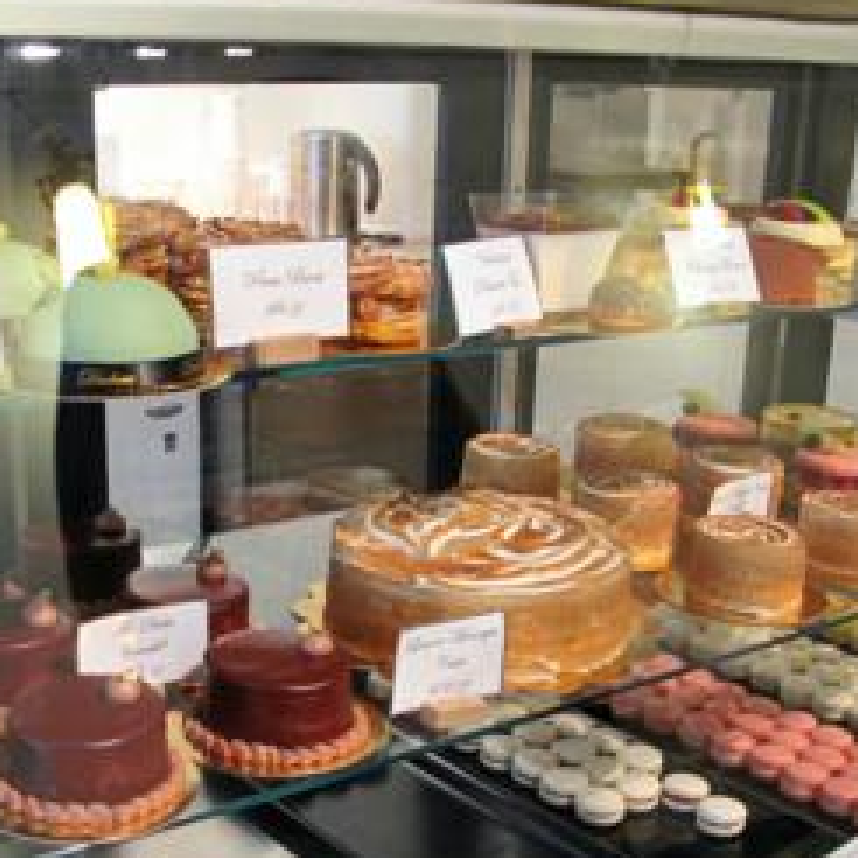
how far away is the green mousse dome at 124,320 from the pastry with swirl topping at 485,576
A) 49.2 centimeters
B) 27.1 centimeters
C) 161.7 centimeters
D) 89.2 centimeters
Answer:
B
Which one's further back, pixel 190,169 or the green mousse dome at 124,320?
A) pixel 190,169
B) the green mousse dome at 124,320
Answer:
A
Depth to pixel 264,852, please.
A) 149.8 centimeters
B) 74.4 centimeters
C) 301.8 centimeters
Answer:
A
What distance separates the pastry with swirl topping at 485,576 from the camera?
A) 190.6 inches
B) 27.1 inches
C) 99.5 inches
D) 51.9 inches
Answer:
D
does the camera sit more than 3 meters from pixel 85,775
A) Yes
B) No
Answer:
B
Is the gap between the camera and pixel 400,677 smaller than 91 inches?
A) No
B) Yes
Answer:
B
